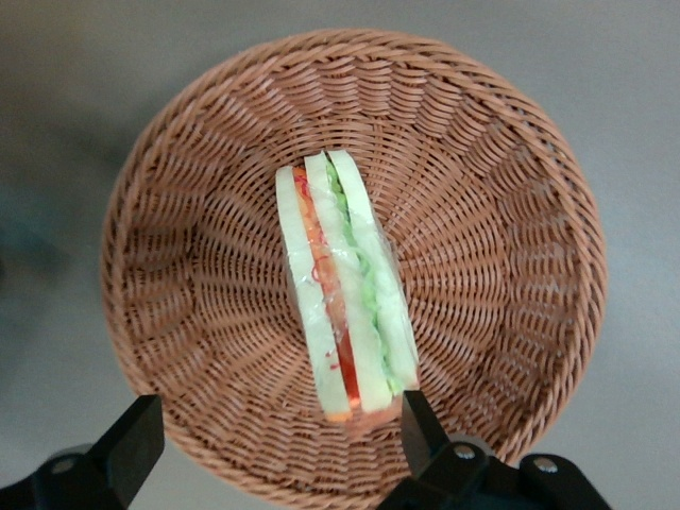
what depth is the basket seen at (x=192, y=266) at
28.4 cm.
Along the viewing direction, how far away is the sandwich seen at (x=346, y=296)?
19.2 cm.
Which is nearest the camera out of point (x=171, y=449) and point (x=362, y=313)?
Point (x=362, y=313).
